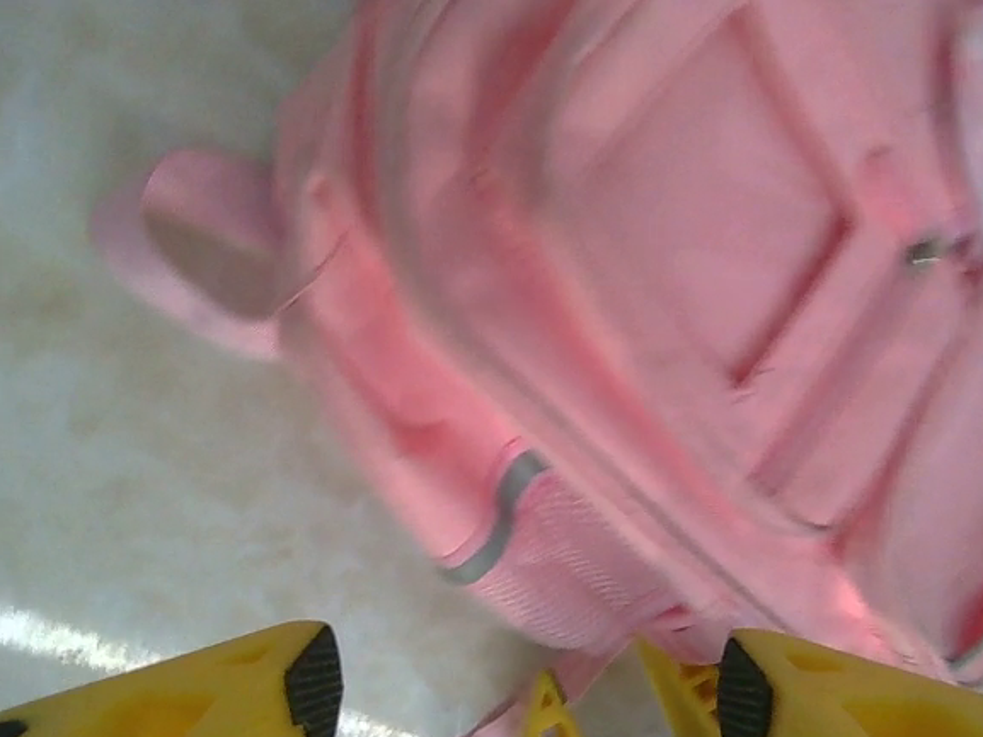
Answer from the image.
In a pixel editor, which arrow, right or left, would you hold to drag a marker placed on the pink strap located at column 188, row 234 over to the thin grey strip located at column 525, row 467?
right
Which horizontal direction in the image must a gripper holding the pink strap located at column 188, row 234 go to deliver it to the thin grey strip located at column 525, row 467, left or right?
right
